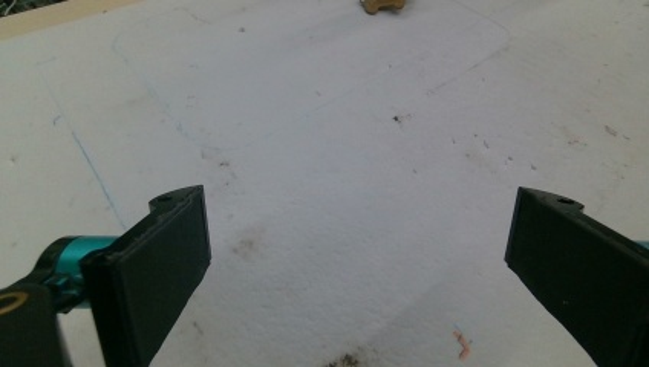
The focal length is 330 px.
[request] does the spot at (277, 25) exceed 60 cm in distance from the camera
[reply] no
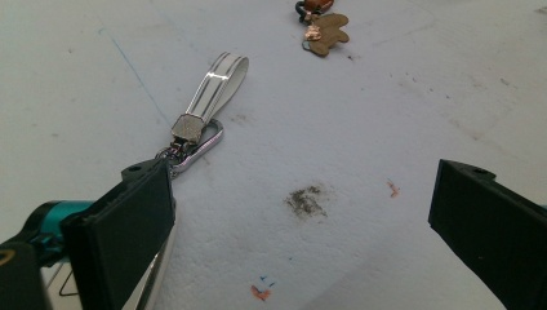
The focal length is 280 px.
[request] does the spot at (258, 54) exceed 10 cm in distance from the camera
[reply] yes
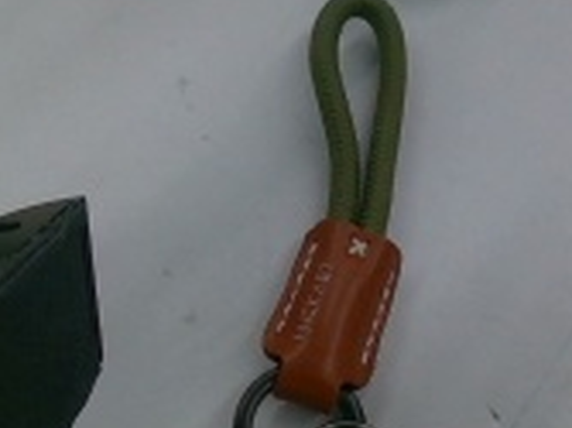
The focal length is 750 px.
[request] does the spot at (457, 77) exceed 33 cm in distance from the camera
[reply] no
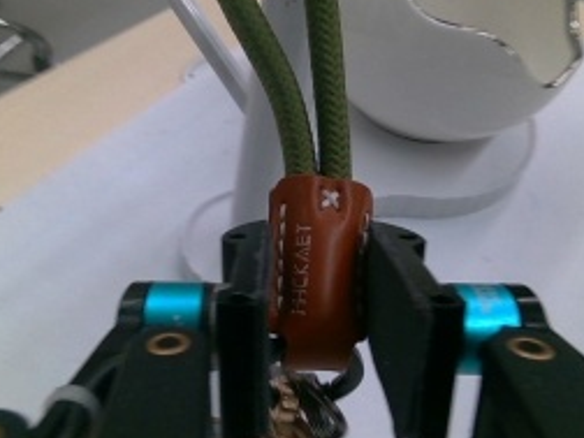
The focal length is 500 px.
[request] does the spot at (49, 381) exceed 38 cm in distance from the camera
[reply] no
